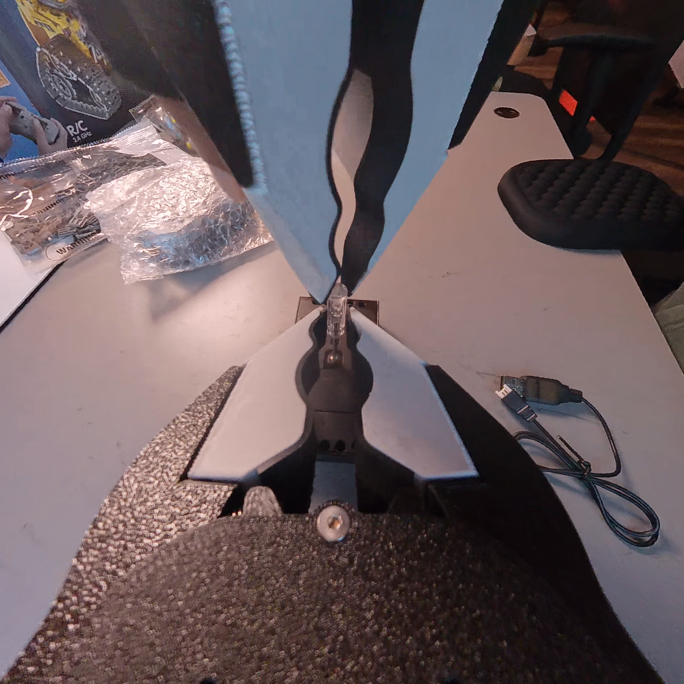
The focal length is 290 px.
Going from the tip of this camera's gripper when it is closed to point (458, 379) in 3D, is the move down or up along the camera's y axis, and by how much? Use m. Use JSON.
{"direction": "down", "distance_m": 0.040}

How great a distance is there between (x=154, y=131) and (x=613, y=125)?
1.198 m

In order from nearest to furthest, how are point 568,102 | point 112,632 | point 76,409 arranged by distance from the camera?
point 112,632 → point 76,409 → point 568,102

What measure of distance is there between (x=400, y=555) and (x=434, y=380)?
53 mm

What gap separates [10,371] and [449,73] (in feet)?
0.963

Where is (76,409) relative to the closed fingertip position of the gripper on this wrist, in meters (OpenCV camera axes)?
(-0.169, 0.058, 0.030)

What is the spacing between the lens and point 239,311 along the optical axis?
0.739 feet

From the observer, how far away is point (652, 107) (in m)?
2.145

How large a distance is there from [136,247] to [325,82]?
0.218m

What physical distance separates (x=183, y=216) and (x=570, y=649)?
28.5 centimetres

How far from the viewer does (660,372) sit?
0.200 metres

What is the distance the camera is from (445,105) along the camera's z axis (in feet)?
0.244

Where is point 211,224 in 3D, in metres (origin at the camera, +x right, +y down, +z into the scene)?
(-0.108, -0.097, 0.237)

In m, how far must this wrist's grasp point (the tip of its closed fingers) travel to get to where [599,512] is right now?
0.175

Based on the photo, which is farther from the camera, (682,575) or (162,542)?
(682,575)

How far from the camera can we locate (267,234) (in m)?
0.264

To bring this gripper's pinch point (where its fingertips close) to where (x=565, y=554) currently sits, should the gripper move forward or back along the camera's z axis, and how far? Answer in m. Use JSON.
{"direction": "back", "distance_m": 0.101}

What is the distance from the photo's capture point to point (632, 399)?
190 millimetres

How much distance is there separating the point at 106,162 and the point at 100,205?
0.378 ft

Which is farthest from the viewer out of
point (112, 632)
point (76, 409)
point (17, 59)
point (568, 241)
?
point (17, 59)

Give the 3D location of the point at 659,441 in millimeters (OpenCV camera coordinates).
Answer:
(194, 61, 175)

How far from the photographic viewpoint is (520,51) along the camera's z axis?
16.50 inches

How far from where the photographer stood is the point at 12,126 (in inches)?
11.84

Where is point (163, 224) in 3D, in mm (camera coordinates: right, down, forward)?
(-138, -91, 222)

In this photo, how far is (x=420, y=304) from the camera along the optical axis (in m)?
0.231

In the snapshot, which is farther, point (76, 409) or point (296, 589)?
point (76, 409)

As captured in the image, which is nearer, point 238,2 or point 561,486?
point 238,2
